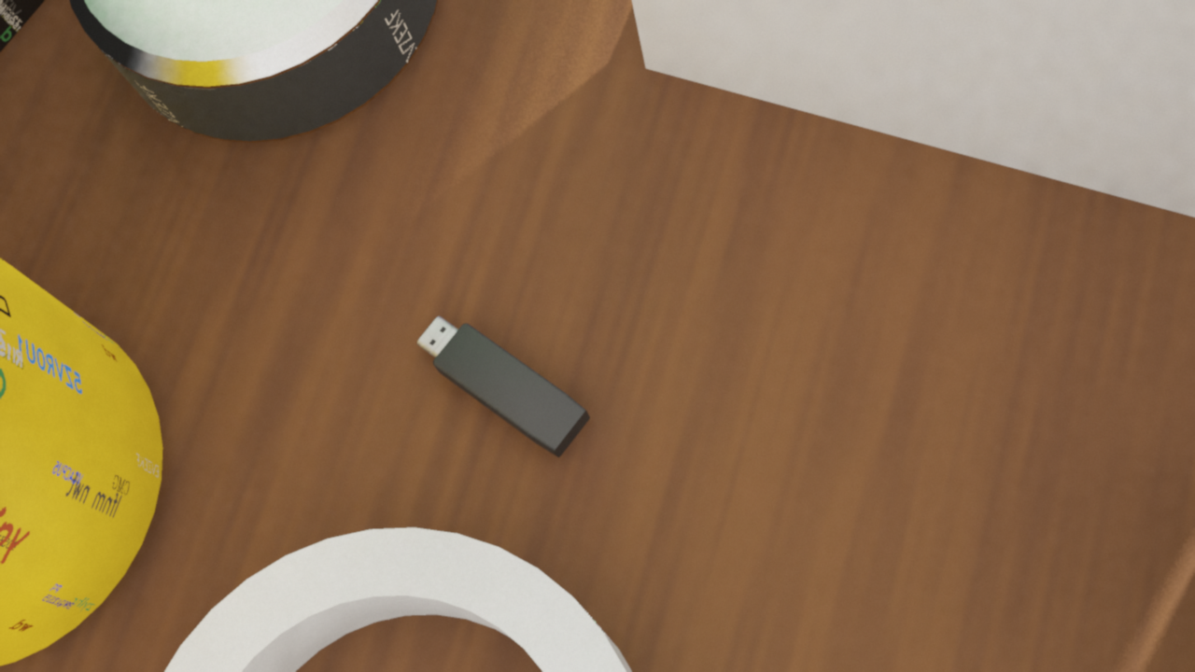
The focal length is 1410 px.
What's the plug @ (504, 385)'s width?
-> 1.2 cm.
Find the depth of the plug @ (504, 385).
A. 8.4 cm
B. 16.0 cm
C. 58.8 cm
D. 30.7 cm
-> D
